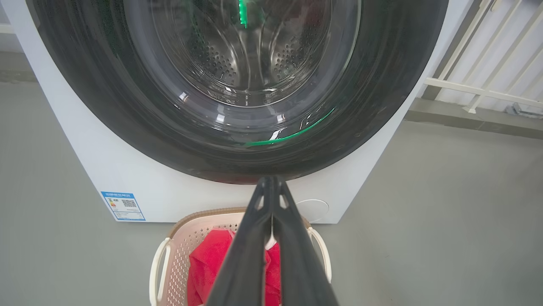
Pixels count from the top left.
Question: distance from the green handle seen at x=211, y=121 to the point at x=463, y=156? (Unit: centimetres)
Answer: The camera can't see the green handle from here.

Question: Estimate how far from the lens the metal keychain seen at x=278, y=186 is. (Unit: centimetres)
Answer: I'd need a view that shows the metal keychain, and this one doesn't.

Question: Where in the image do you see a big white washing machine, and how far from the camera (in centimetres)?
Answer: x=106, y=170, 41.9 centimeters

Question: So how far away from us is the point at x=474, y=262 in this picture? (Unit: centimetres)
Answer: It's roughly 56.9 centimeters from the lens.

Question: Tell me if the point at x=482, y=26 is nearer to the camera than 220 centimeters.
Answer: yep

